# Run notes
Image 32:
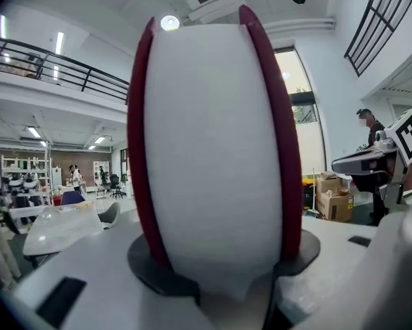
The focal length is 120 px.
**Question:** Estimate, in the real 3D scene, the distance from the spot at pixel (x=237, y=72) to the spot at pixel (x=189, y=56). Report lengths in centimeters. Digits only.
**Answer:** 4.6

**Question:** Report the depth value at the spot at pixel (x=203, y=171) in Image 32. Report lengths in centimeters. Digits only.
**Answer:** 8.7

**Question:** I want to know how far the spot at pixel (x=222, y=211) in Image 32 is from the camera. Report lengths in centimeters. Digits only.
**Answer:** 8.8

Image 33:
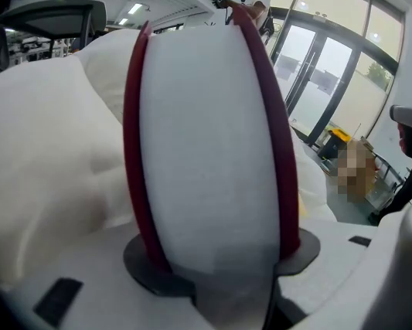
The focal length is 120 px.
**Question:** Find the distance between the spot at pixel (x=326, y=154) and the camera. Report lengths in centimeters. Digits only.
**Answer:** 149.1

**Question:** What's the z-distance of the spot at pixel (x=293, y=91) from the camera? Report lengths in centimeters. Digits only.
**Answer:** 171.2

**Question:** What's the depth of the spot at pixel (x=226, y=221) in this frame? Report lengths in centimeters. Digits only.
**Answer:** 9.8

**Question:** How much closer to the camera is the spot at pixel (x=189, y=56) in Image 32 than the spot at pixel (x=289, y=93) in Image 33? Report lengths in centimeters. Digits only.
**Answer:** 170.4

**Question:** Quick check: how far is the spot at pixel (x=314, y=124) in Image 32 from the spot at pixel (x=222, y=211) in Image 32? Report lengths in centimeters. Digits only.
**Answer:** 333.3

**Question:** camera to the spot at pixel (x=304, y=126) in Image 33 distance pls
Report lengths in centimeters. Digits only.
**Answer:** 184.4

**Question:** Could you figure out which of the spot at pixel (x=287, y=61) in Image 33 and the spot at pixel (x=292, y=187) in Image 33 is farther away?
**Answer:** spot at pixel (x=287, y=61) in Image 33

